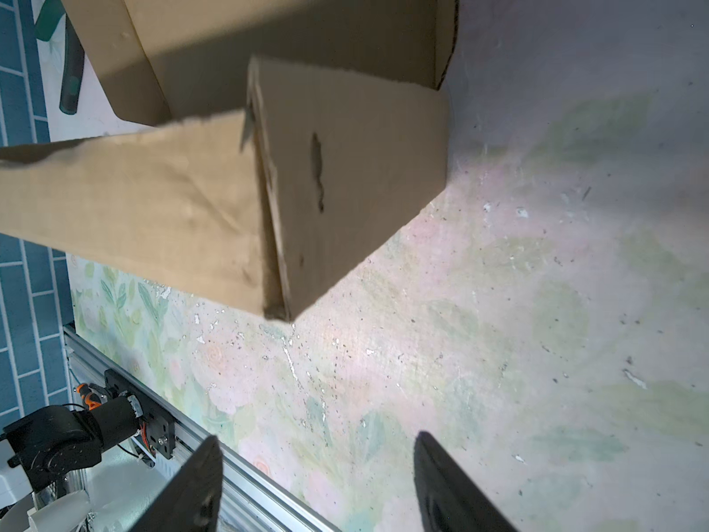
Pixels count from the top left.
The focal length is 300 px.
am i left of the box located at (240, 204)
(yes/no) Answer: No.
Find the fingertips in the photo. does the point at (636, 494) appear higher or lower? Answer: Lower.
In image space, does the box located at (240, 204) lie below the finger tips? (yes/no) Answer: No.
